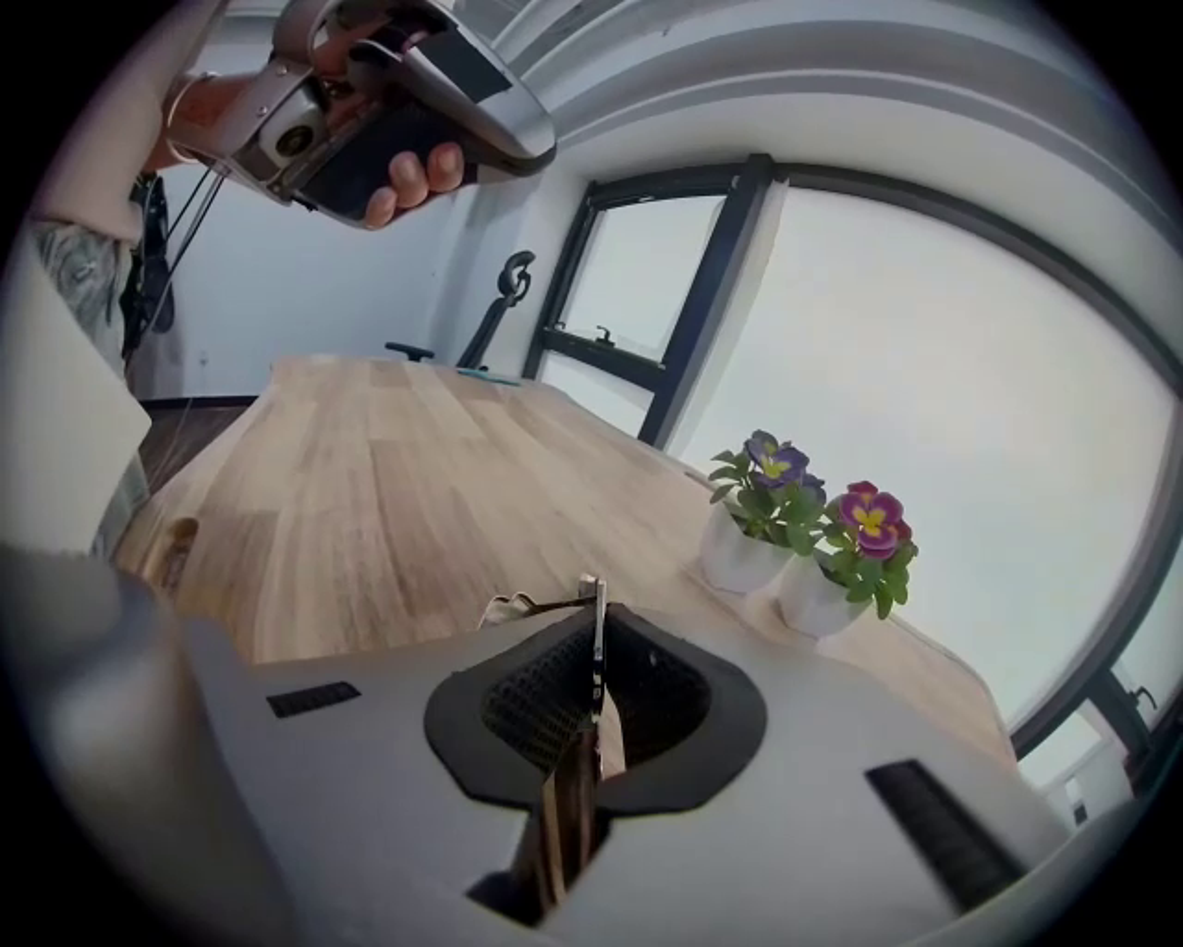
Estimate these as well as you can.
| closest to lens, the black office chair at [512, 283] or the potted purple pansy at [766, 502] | potted purple pansy |
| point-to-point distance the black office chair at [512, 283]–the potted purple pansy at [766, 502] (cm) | 110.5 |
